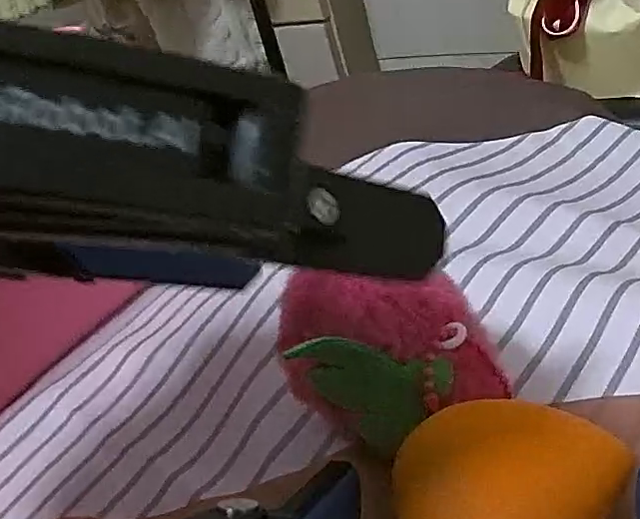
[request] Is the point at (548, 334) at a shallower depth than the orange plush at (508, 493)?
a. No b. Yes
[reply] a. No
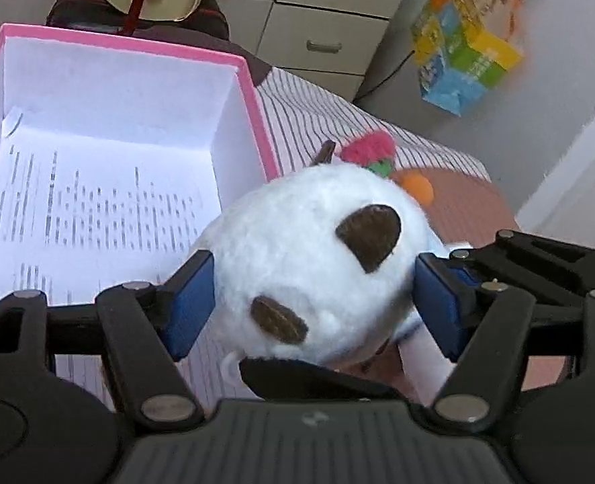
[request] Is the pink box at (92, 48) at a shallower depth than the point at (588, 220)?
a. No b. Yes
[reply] b. Yes
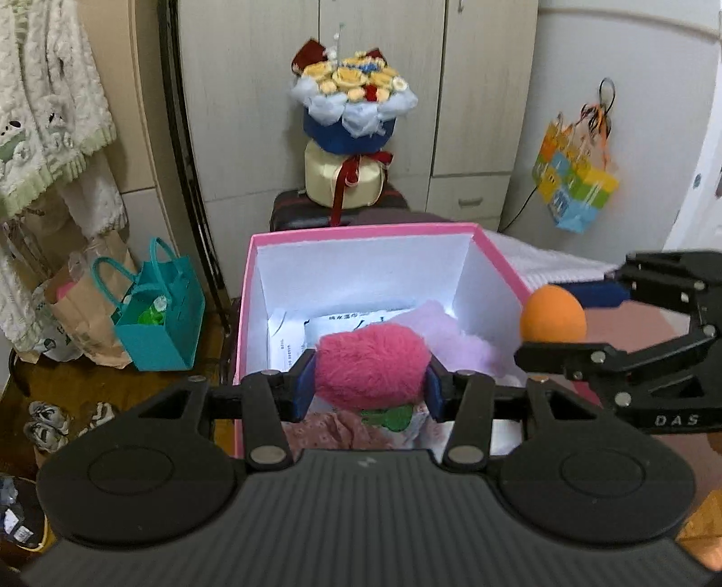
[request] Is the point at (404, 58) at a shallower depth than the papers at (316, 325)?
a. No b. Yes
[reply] a. No
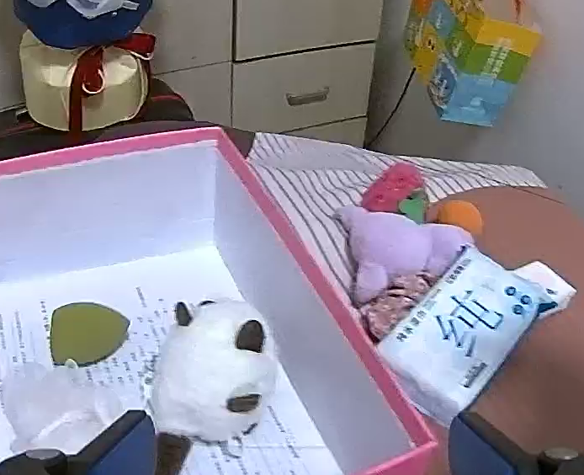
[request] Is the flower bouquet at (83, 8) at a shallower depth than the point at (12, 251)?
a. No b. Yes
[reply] a. No
